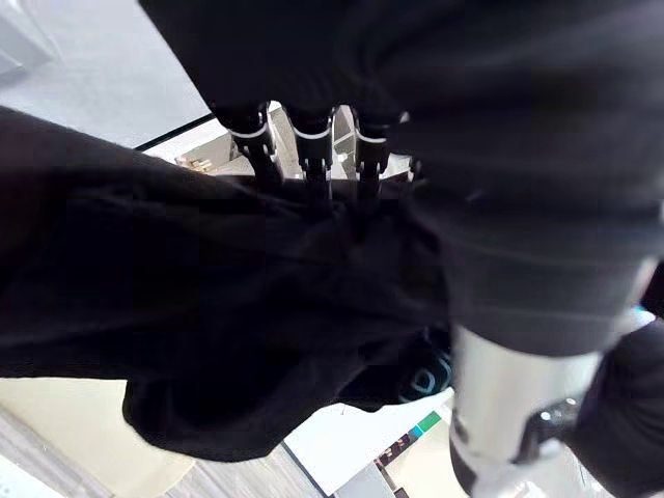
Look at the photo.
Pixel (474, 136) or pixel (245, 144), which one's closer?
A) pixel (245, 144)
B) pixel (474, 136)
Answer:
B
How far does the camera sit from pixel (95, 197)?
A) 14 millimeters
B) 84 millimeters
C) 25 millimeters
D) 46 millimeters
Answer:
B
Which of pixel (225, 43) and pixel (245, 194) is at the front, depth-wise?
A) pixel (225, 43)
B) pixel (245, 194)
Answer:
A
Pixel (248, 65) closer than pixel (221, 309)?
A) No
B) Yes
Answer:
B
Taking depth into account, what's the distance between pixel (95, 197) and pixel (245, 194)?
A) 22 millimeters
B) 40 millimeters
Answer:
B
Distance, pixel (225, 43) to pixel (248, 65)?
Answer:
6 millimeters
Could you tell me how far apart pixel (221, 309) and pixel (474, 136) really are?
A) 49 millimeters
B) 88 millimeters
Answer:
B
